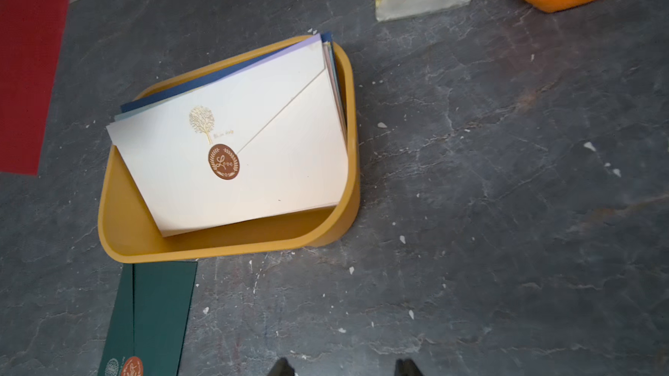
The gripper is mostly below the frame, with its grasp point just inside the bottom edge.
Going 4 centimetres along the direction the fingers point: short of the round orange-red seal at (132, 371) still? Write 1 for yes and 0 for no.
1
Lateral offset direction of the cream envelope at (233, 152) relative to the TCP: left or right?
left
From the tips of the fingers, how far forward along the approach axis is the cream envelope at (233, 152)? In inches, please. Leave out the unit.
5.9
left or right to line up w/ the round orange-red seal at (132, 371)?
left
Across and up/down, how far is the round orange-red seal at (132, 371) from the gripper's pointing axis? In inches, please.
8.8 left, 6.2 down
